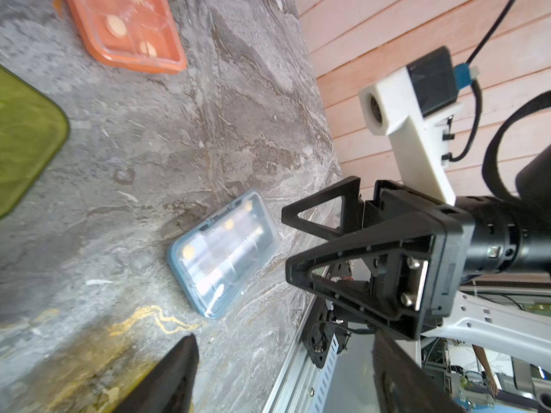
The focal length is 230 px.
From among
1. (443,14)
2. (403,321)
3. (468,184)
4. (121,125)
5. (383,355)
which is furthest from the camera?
(468,184)

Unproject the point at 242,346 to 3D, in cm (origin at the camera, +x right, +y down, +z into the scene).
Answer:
(-3.3, 13.2, 23.1)

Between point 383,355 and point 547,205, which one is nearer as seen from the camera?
point 383,355

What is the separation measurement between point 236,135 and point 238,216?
91mm

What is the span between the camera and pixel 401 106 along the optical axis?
13.9 centimetres

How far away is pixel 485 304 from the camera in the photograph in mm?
304

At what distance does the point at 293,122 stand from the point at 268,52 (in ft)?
0.312

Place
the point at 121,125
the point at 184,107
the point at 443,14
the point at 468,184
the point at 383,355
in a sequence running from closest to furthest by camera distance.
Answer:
the point at 383,355, the point at 121,125, the point at 184,107, the point at 443,14, the point at 468,184

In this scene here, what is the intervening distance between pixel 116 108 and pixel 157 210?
7.1cm

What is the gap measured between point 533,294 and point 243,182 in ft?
2.298

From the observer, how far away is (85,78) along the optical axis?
15.4 cm

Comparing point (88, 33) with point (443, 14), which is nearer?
point (88, 33)

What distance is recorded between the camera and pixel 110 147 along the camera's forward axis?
0.527 ft

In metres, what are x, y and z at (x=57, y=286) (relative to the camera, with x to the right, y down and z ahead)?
(-0.120, 0.041, 0.132)

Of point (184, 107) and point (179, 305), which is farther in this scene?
point (184, 107)

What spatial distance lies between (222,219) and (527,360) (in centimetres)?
43.2

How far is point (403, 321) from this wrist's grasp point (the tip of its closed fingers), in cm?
7.8

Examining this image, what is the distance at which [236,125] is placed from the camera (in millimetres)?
262

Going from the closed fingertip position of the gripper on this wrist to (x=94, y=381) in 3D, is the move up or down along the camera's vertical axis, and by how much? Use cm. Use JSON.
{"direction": "down", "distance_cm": 4.5}

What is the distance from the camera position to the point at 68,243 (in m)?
0.138

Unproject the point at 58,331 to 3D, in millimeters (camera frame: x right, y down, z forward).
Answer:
(-118, 64, 130)

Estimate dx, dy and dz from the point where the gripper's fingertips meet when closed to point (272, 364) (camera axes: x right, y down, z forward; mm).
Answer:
(-7, 119, 169)

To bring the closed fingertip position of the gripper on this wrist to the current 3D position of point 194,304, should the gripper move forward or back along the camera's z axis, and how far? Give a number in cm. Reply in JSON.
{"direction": "forward", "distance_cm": 8.6}

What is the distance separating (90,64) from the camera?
0.517 ft

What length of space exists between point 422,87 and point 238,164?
17.8cm

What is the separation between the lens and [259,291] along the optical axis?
10.28 inches

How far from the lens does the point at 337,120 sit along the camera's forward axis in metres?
0.573
